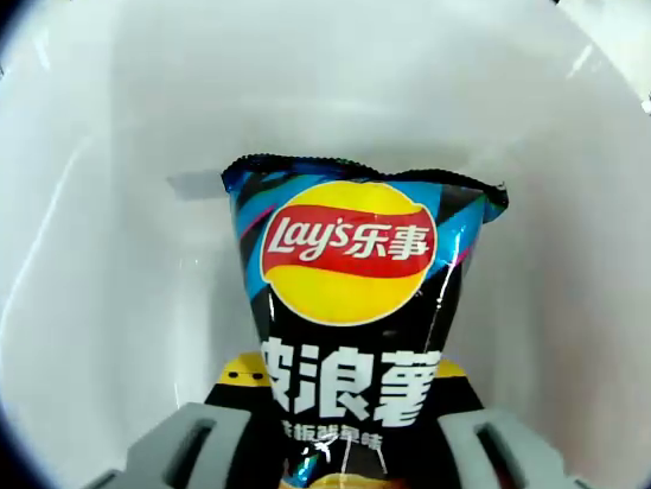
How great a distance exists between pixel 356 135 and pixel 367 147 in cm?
1.0

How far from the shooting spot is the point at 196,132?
0.338 ft

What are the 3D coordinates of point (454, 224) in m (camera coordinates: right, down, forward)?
(0.040, -0.006, 0.070)

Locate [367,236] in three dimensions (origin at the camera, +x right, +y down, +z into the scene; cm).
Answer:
(1.2, -0.2, 7.1)

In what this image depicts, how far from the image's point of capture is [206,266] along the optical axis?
0.22 m

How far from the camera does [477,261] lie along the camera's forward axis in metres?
0.15

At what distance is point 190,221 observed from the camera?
0.18 metres

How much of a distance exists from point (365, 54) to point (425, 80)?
27 mm

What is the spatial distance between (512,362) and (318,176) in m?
0.15

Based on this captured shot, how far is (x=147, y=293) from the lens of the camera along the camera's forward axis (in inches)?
6.59

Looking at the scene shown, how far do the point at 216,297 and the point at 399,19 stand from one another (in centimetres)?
24.2

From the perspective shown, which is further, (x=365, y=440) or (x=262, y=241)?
(x=262, y=241)

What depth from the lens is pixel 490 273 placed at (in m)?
0.14

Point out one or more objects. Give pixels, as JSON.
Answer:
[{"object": "white plastic shopping basket", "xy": [112, 243]}]

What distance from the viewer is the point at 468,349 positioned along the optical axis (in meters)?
0.15

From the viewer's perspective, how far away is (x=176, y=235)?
0.19 metres

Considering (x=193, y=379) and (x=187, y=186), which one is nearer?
(x=187, y=186)

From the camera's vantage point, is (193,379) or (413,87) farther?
(193,379)
